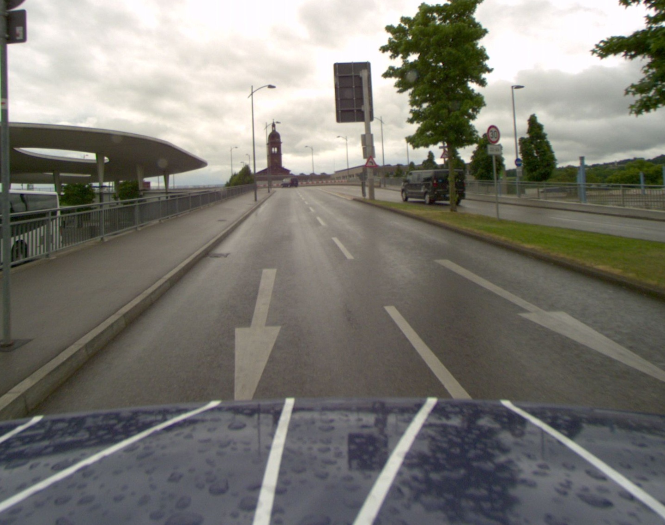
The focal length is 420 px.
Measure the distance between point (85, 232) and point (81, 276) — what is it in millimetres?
2941

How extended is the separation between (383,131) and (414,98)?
3654cm

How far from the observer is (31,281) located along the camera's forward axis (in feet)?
22.5

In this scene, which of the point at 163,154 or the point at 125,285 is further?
the point at 163,154

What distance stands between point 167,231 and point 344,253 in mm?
7120

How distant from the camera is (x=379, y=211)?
1913 cm

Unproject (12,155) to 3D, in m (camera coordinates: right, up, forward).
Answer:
(-27.50, 8.94, 32.48)

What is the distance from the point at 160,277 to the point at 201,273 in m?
1.05

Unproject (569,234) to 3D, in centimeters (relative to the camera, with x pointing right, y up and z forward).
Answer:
(609, 82, 1168)

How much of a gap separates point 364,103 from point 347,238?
52.5 feet

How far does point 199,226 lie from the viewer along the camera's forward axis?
48.2ft

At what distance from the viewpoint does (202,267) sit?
848cm

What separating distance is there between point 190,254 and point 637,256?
8.81 meters

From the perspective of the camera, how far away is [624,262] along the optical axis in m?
7.58

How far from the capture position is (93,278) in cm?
702

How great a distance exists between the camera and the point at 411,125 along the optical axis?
49.2ft

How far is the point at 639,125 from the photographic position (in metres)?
6.75

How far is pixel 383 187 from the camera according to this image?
162 feet

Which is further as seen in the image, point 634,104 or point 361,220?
point 361,220

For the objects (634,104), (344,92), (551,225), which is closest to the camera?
(634,104)

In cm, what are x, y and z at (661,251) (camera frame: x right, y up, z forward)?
(656, 31, 930)

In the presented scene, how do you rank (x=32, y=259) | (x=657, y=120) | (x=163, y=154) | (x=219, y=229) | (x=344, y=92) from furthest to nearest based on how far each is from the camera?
(x=163, y=154)
(x=344, y=92)
(x=219, y=229)
(x=32, y=259)
(x=657, y=120)

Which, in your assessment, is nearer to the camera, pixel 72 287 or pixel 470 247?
pixel 72 287
